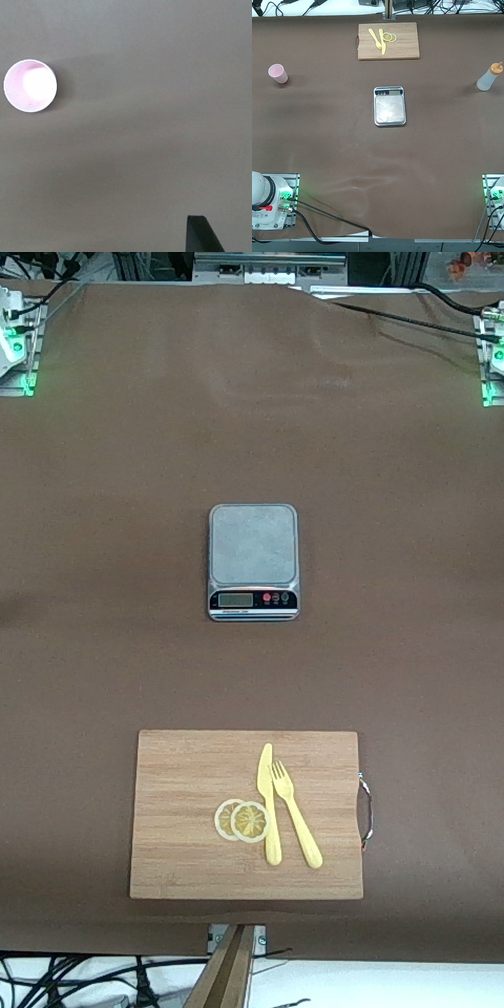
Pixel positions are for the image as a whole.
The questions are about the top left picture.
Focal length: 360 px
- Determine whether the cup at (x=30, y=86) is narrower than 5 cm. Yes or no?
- no
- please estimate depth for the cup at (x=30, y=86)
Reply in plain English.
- The distance between the lens and the cup at (x=30, y=86) is 59.5 cm.
